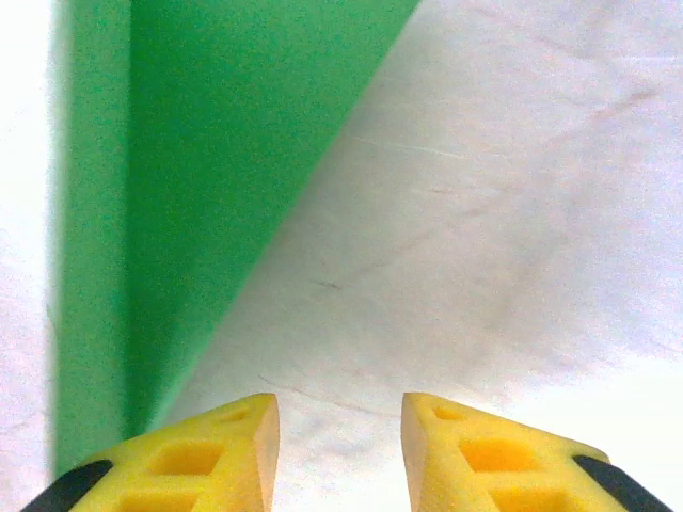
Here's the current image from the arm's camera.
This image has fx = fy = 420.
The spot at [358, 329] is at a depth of 136 mm.
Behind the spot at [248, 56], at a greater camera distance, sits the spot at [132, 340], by 28 mm.
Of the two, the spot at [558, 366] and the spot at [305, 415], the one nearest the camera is the spot at [558, 366].
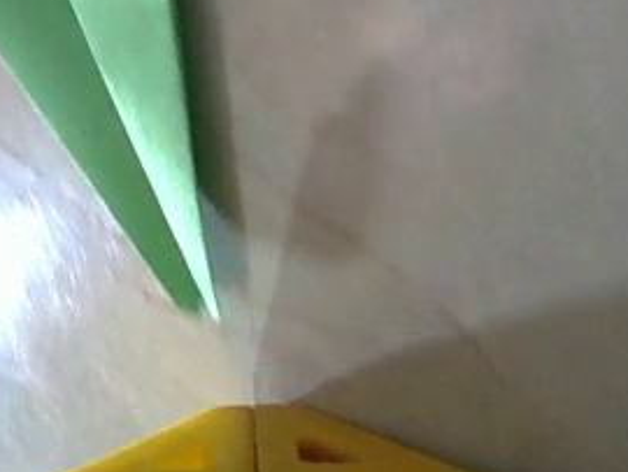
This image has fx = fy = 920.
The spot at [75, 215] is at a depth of 98 mm.
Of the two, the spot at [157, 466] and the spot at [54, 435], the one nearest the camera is the spot at [157, 466].
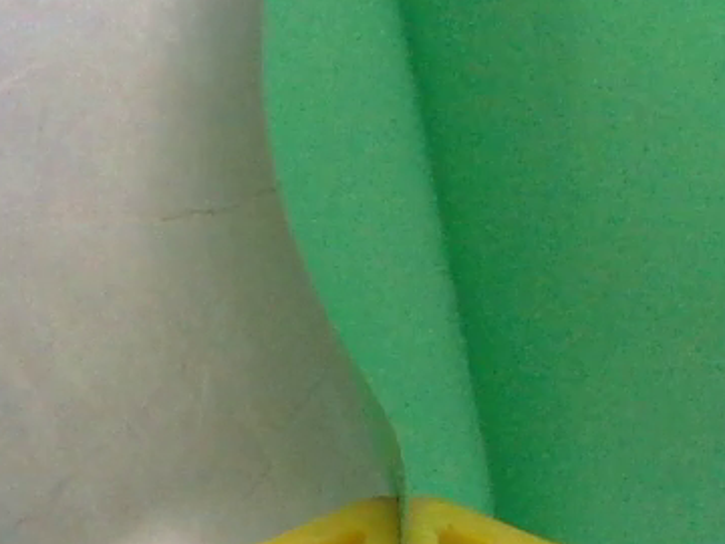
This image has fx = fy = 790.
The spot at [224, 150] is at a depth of 95 mm.
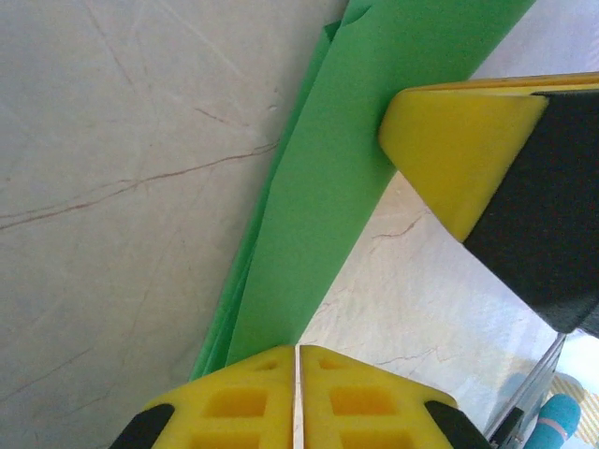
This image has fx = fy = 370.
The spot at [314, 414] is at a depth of 60 mm.
